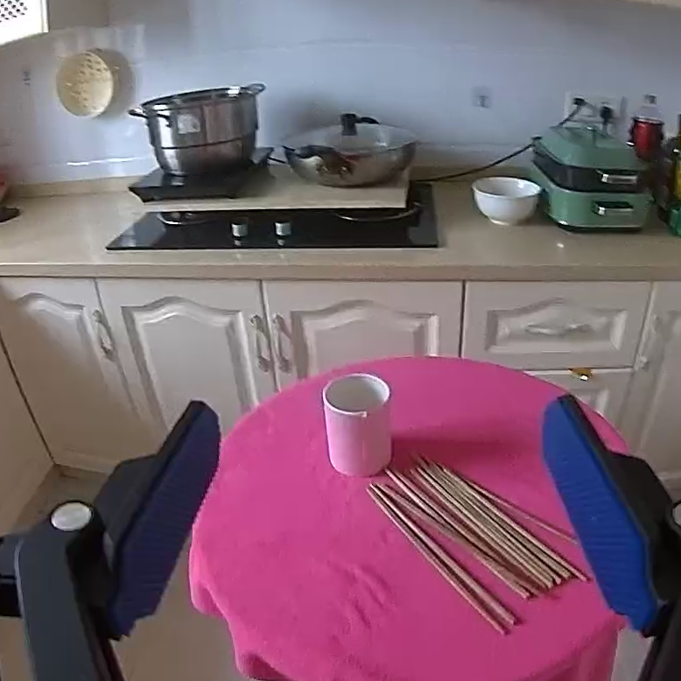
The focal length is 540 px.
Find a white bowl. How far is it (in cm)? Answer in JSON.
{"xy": [506, 200], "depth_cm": 114.1}
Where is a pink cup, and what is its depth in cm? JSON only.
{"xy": [357, 425], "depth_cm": 61.0}
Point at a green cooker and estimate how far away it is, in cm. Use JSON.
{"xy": [593, 190], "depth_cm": 107.6}
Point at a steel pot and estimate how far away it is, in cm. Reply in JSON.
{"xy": [203, 133], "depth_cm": 115.2}
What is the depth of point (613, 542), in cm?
8.0
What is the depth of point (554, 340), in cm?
108.7
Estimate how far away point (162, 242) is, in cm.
117.2
